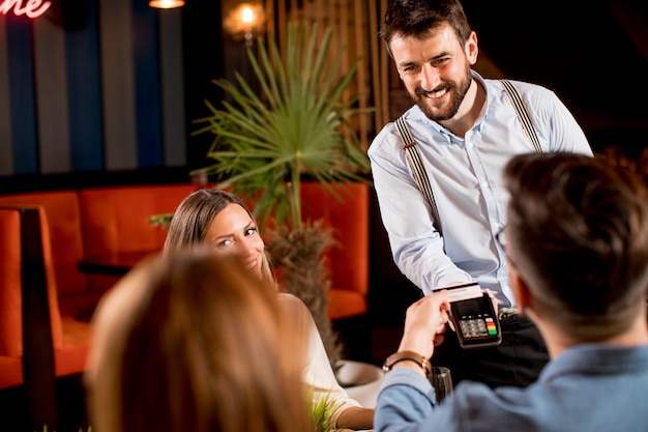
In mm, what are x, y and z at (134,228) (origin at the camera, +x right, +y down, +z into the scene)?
(-1117, 73, 5246)

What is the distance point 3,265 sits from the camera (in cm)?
369

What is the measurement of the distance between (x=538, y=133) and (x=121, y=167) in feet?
13.3

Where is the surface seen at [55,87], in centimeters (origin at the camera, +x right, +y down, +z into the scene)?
(-165, -79, 547)

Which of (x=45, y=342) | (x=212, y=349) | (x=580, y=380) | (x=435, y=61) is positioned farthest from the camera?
(x=45, y=342)

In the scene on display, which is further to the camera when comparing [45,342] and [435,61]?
[45,342]

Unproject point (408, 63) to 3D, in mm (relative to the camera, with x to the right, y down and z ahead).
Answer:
(202, -364, 2133)

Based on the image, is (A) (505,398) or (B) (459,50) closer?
(A) (505,398)

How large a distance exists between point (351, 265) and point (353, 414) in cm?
304

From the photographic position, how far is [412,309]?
57.1 inches

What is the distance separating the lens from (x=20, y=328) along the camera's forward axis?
12.1 ft

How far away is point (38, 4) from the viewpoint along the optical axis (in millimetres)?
4891

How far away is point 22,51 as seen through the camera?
531cm

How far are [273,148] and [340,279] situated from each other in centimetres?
126

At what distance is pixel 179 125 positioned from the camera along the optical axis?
6.02 metres

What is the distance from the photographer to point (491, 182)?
7.13 ft

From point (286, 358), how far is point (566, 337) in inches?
14.5

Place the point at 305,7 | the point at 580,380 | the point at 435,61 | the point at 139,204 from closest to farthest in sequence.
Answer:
1. the point at 580,380
2. the point at 435,61
3. the point at 139,204
4. the point at 305,7

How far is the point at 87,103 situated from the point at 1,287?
2.17 metres

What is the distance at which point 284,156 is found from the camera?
3955 millimetres

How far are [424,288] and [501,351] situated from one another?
24 centimetres

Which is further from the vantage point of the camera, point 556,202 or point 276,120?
point 276,120

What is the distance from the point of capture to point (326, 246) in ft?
13.4
